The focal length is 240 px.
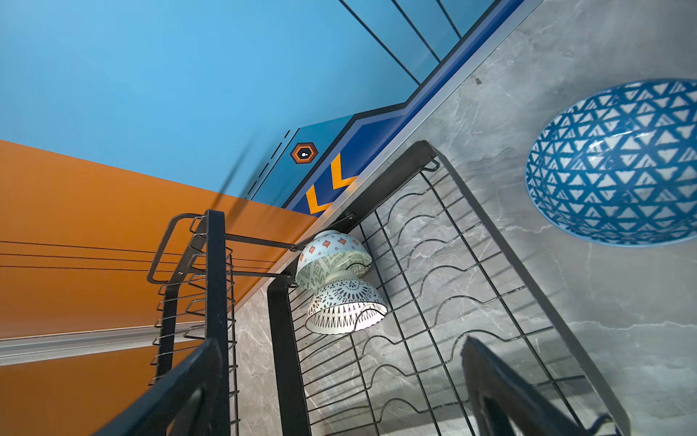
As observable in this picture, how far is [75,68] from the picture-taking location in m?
0.25

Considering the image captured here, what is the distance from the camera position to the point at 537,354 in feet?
0.75

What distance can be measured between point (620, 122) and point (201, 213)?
55.6cm

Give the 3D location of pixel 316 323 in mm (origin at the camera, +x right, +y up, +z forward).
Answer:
(-35, -152, 354)

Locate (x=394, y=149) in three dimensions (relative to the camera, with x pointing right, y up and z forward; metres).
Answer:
(0.095, 0.101, 0.427)

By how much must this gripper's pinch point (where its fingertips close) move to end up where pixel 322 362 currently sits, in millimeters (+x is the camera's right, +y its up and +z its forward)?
(-30, -201, 341)

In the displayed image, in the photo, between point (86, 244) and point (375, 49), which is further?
point (86, 244)

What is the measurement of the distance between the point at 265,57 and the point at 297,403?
497 mm

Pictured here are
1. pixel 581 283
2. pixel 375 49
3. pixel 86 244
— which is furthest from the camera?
pixel 86 244

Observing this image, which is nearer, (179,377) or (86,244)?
(179,377)

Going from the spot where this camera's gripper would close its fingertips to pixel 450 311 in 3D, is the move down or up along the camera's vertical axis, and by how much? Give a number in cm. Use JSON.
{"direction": "down", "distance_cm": 6.3}

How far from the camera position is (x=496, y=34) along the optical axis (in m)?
0.33

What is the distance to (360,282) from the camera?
31.9 centimetres

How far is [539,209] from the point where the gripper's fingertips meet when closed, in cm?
21.7

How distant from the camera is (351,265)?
14.22 inches

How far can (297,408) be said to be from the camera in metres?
0.42

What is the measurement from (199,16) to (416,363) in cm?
44.3

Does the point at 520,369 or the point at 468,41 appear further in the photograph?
the point at 468,41

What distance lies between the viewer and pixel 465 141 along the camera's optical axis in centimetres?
32.8

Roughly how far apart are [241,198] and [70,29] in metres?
0.27

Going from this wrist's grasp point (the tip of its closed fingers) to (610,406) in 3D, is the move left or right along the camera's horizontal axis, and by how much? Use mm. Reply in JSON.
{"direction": "right", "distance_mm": 204}

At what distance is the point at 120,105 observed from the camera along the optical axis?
0.28 m

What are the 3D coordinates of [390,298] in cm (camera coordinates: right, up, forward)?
(7.1, -11.6, 34.9)

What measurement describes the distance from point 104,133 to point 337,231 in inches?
12.47

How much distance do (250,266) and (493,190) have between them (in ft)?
1.91

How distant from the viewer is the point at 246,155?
38.6cm

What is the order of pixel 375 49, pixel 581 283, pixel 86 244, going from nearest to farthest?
pixel 581 283 → pixel 375 49 → pixel 86 244
